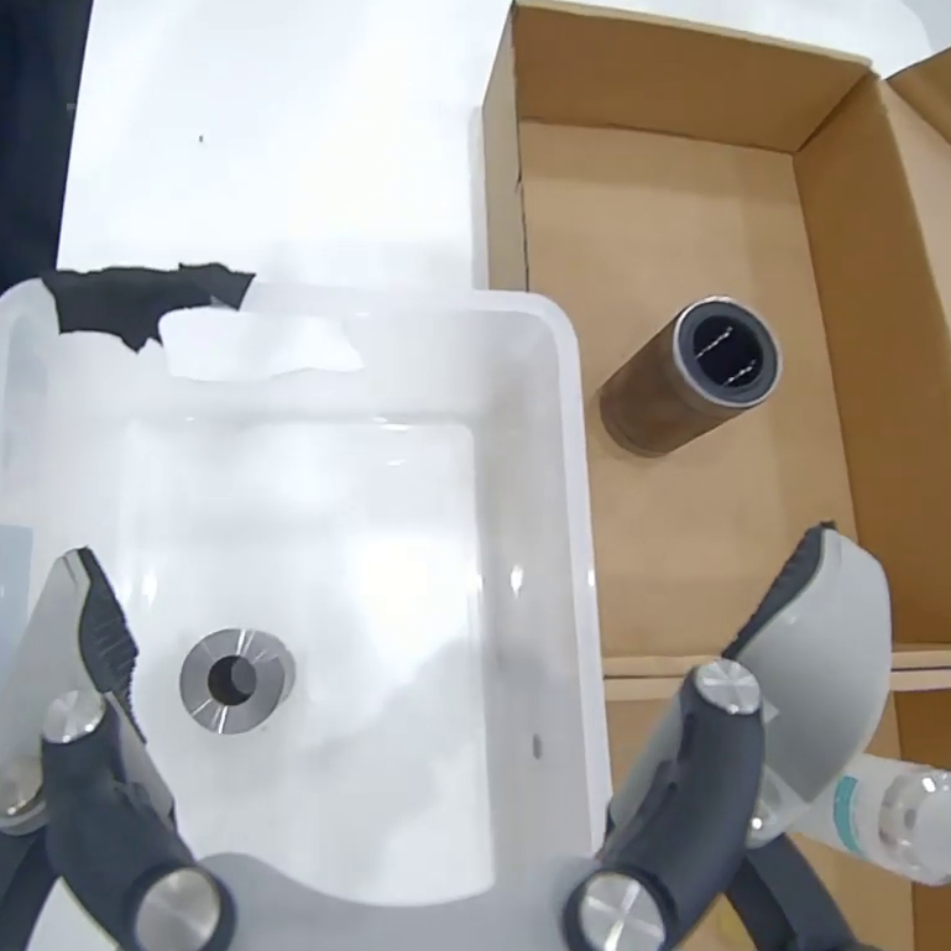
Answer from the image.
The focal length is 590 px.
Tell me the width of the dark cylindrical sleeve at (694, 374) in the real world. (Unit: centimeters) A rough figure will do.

Best guess: 5 centimeters.

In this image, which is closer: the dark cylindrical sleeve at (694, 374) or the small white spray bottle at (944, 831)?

The small white spray bottle, I think.

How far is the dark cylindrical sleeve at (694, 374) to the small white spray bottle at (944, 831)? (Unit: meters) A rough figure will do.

The distance is about 0.18 meters.

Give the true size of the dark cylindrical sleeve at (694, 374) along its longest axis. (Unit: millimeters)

I'd say 84 millimeters.

